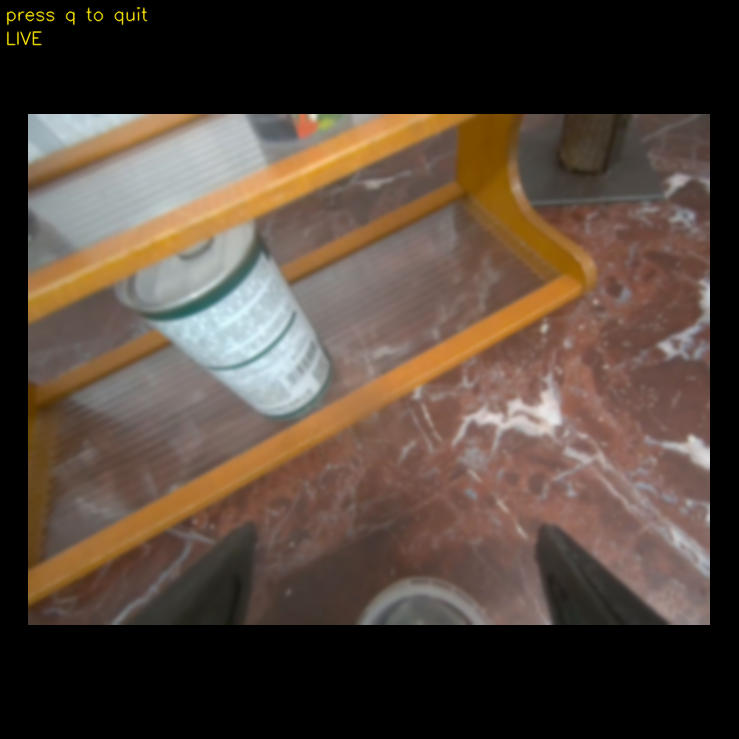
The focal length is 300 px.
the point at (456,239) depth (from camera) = 322 mm.
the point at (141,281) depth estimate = 149 mm.
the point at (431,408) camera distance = 238 mm.
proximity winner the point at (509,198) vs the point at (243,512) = The point at (243,512).
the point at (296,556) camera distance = 210 mm.
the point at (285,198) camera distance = 140 mm.
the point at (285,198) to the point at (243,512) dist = 204 mm.
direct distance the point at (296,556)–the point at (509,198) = 329 mm.
